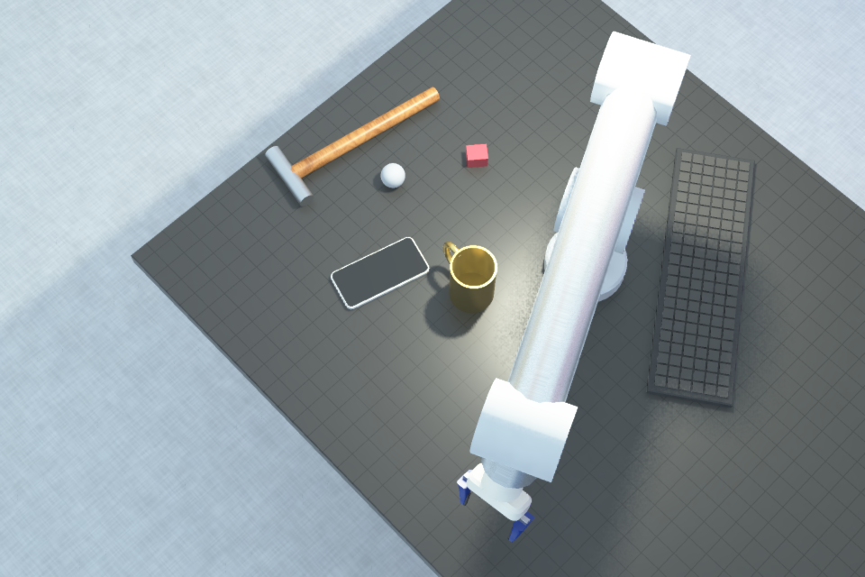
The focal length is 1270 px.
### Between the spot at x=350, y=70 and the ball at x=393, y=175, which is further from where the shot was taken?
spot at x=350, y=70

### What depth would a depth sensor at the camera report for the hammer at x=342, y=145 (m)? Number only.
2.10

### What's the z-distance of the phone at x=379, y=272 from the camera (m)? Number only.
2.02

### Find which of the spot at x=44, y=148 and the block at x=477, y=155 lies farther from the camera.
spot at x=44, y=148

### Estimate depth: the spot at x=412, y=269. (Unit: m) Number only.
2.02

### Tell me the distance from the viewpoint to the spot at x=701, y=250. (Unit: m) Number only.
2.03

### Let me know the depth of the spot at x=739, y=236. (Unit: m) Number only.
2.04

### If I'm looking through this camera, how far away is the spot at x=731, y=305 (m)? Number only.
1.99

